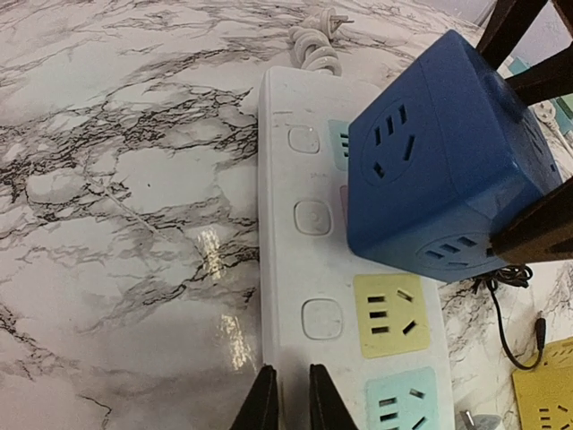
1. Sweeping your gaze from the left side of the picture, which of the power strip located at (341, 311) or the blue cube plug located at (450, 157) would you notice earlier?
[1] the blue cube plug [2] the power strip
2
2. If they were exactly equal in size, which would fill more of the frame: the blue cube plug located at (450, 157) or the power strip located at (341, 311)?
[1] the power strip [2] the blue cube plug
2
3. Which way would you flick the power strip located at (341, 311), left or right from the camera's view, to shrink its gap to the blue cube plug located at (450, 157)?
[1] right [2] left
1
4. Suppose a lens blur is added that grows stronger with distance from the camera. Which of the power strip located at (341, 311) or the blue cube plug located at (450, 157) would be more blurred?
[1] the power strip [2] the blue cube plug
1
